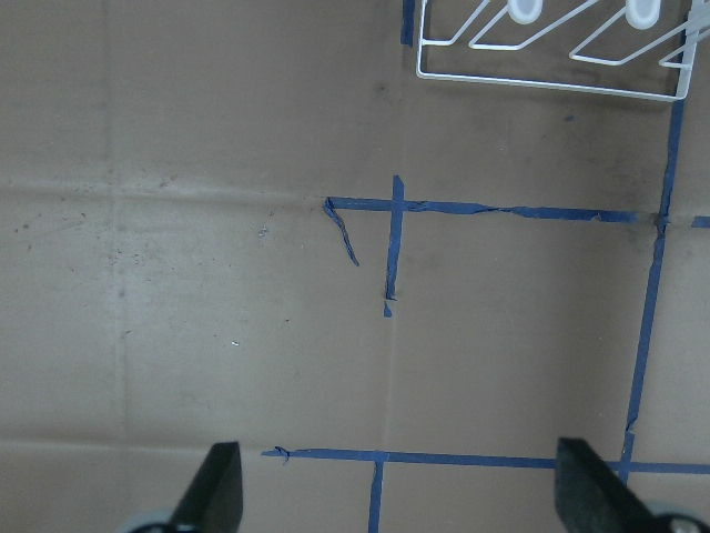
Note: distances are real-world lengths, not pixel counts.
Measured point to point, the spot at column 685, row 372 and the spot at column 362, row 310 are 31.2 centimetres apart.
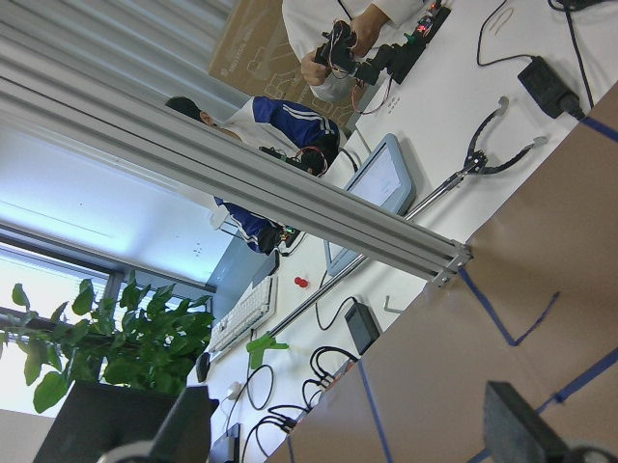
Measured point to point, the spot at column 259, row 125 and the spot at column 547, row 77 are 108.0 centimetres apart.
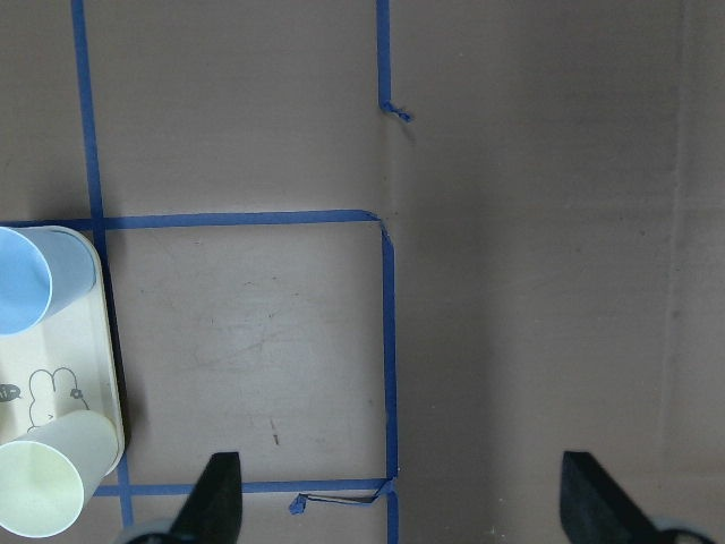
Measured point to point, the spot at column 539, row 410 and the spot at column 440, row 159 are 23.5 centimetres apart.
